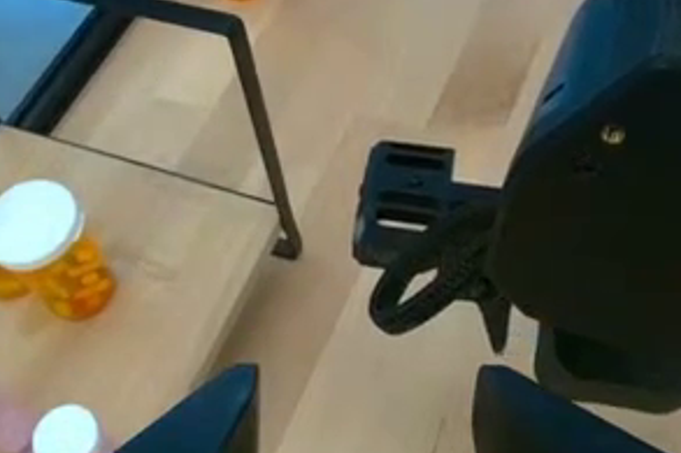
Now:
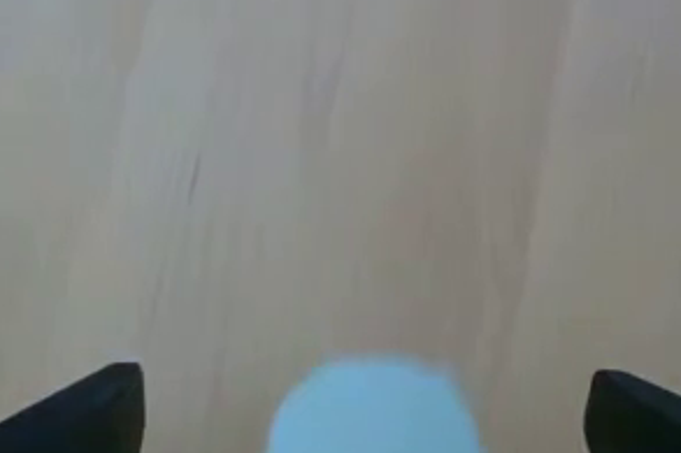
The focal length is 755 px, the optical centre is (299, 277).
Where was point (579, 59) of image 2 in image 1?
hidden
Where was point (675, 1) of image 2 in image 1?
hidden
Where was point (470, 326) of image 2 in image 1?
hidden
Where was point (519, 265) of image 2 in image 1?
hidden
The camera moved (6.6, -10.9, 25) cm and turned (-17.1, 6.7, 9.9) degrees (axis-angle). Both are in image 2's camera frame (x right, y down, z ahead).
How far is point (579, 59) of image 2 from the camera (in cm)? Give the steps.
Match in image 1: hidden, so can't triangulate
Depth ≈ 16.6 cm
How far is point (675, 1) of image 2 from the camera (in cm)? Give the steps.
Match in image 1: hidden, so can't triangulate
Depth ≈ 16.7 cm
